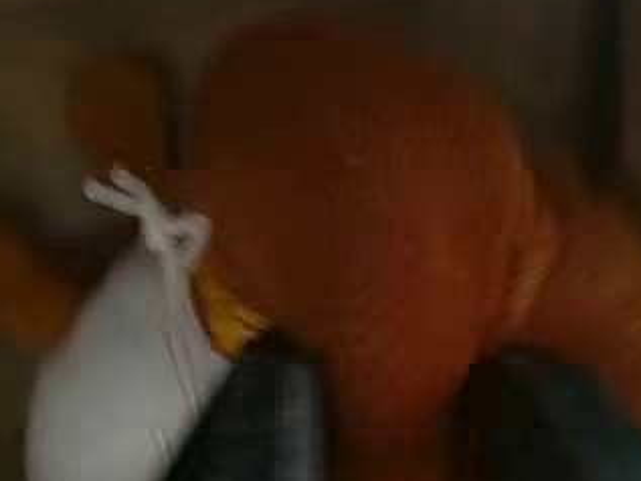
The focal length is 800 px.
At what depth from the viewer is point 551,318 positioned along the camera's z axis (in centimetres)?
10.2

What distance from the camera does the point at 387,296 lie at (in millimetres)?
86

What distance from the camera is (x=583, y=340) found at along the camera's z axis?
0.10 m

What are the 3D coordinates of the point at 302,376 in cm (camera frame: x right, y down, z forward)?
(-0.2, 1.5, 8.4)

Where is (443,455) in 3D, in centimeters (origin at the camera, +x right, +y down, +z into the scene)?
(1.5, 2.7, 9.7)

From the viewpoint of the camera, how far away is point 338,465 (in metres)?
0.09

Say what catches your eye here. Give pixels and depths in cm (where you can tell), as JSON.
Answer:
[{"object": "orange-brown plush toy", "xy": [383, 207], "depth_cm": 8.8}, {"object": "white plush toy", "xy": [110, 399]}]

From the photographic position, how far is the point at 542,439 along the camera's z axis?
79 mm

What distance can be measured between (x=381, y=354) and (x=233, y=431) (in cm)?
1.9

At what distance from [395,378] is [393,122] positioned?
3.0 cm

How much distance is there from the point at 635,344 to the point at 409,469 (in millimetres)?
36

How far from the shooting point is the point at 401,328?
0.283 ft

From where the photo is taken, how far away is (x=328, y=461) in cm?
9.0

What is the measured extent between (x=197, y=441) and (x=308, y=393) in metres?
0.01

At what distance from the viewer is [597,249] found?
108 mm
